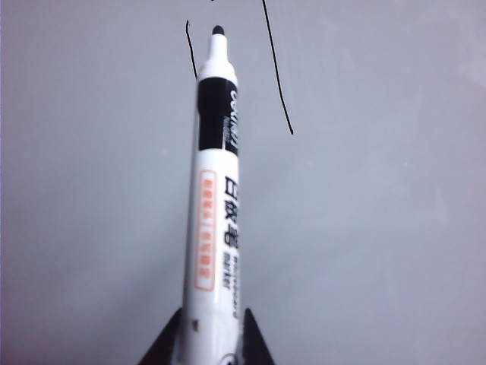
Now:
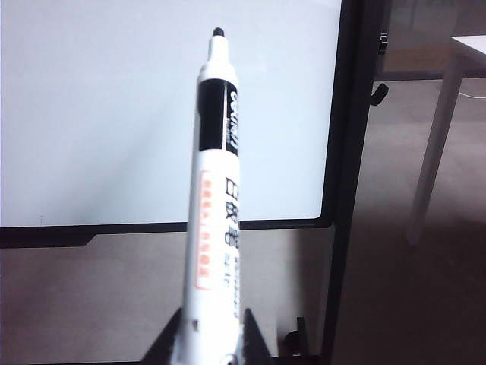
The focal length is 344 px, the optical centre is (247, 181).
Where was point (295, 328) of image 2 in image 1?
out of view
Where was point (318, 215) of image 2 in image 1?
out of view
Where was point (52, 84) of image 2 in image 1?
[286, 343]
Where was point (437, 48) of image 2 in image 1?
out of view
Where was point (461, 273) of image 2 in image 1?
out of view
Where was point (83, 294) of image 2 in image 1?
out of view
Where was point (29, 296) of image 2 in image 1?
out of view
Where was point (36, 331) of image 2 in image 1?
out of view
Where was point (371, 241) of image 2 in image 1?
out of view
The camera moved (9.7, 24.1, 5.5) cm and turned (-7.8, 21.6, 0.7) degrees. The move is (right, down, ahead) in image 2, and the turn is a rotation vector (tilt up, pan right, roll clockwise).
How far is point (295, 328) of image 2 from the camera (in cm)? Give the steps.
Match in image 1: out of view, so can't triangulate
Depth by eye ≈ 109.9 cm
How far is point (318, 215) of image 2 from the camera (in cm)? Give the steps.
Match in image 1: out of view, so can't triangulate
Depth by eye ≈ 46.5 cm
